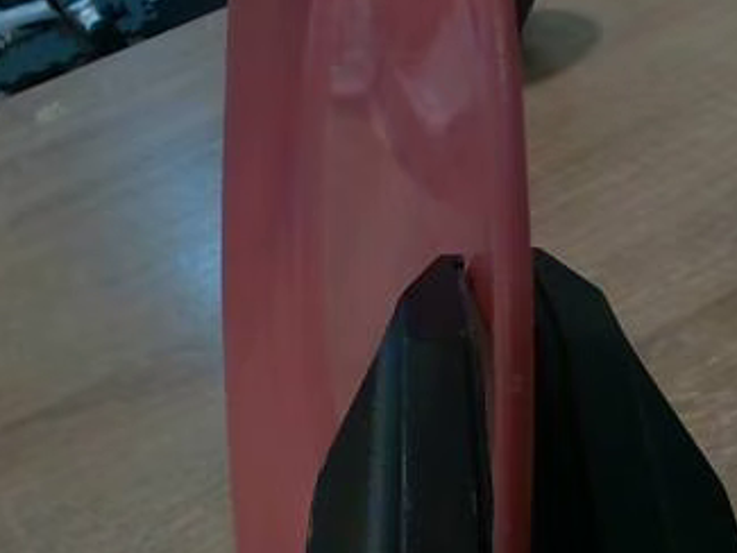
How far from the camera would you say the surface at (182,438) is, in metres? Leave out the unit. 0.278
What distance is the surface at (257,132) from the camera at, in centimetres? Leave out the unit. 20.6
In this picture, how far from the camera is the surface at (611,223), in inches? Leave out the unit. 11.6
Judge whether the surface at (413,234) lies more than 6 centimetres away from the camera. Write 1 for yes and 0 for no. 1
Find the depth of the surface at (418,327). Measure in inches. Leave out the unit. 3.3
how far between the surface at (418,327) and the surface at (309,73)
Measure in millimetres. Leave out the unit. 105
